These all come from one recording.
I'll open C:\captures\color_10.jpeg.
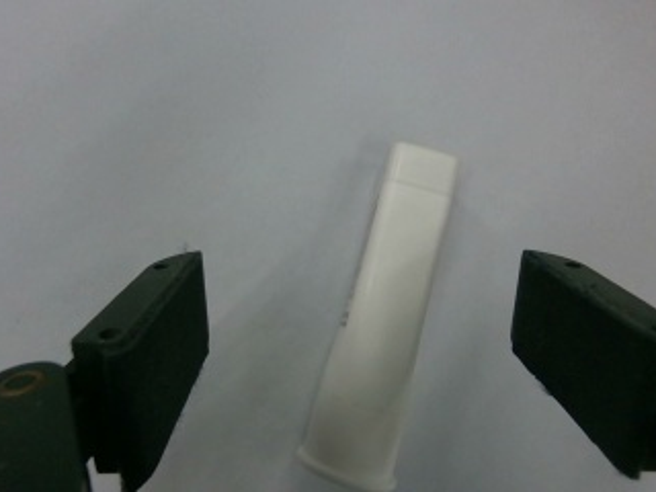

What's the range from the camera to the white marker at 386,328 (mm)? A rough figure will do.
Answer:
roughly 113 millimetres
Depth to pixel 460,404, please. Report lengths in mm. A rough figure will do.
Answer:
roughly 131 millimetres
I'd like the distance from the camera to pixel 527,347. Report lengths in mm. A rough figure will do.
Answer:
roughly 94 millimetres
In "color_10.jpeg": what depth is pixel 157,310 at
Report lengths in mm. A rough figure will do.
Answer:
roughly 73 millimetres
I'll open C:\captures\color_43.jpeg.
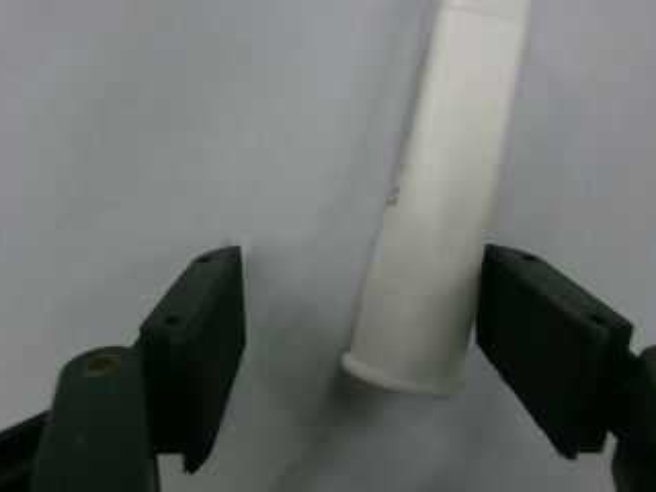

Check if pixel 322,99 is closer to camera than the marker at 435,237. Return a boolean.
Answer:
false
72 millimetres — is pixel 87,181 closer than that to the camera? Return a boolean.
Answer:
false
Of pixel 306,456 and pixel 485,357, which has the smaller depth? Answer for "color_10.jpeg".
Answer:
pixel 306,456
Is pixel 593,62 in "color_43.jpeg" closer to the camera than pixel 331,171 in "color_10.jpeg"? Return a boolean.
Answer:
true
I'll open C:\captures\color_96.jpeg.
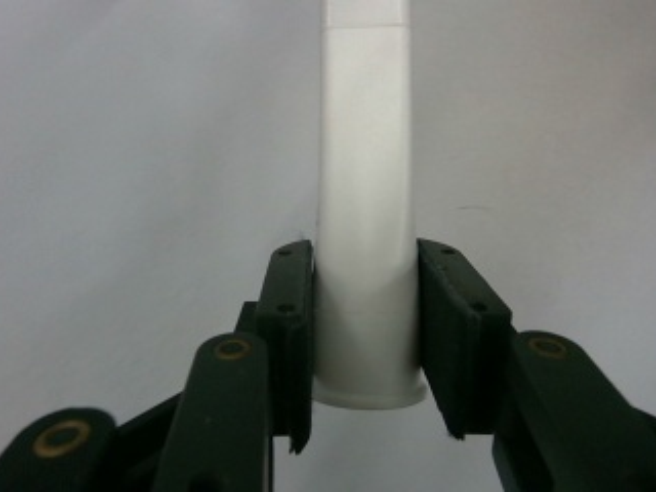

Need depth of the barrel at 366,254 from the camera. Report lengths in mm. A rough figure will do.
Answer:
roughly 76 millimetres
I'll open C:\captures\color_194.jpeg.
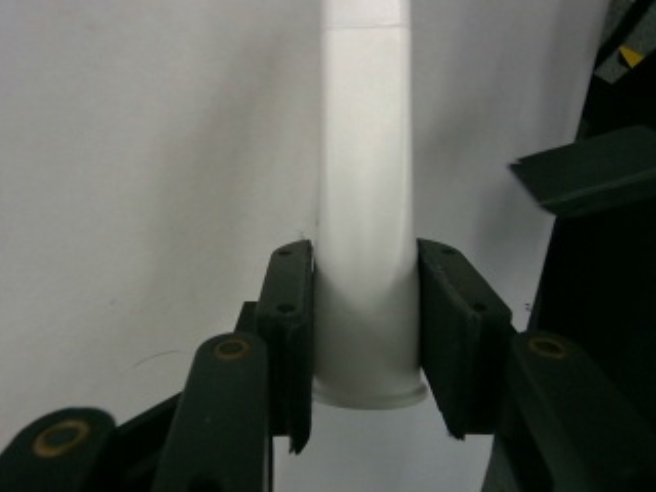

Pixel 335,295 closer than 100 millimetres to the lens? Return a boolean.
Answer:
true
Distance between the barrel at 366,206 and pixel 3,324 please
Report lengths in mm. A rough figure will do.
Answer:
roughly 121 millimetres
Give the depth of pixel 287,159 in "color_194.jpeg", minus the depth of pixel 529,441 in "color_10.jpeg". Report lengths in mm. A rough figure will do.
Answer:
29 millimetres
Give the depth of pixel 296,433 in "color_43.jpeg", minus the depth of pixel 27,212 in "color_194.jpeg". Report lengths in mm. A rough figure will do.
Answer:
-28 millimetres
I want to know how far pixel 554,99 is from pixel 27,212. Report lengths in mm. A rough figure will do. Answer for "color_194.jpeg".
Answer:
roughly 206 millimetres
